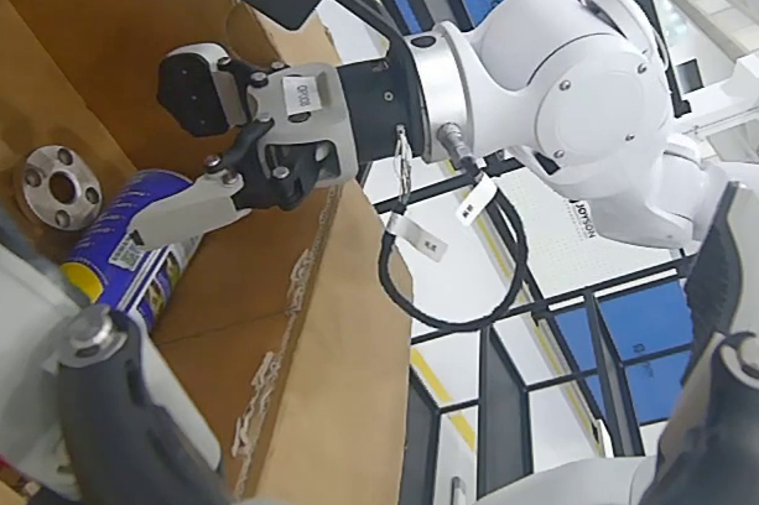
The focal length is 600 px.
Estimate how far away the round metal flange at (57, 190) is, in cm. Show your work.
Actual span ~ 4.5 cm
Endpoints: (33, 216), (85, 163)
Span in the image = sqrt((85 - 33)**2 + (216 - 163)**2) = 74 px
Distance = focal length * actual span / span in the image = 600 * 4.5 / 74 = 36.5 cm
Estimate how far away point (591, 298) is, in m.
1.72
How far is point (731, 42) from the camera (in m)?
5.78
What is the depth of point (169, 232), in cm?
27.4
